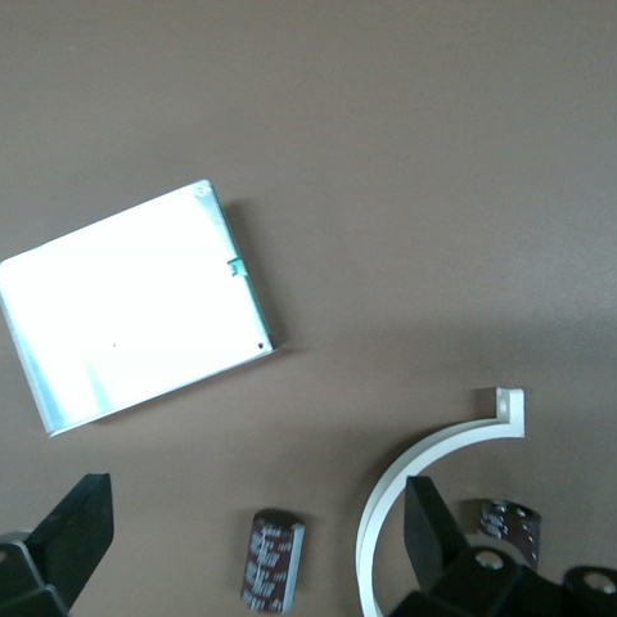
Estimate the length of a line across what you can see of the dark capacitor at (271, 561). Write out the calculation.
Real size ~ 2.8 cm
Edge pixels: (247, 557), (298, 566)
Size in pixels = sqrt((298 - 247)**2 + (566 - 557)**2) = 52 px
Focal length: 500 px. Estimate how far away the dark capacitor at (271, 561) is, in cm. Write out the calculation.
Depth = focal length * real size / size in pixels = 500 * 2.8 / 52 = 26.9 cm
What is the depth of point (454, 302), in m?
0.291
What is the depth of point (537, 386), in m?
0.287
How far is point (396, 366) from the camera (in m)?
0.293
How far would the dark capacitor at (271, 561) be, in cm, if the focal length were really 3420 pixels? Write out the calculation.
Depth = focal length * real size / size in pixels = 3420 * 2.8 / 52 = 184.2 cm
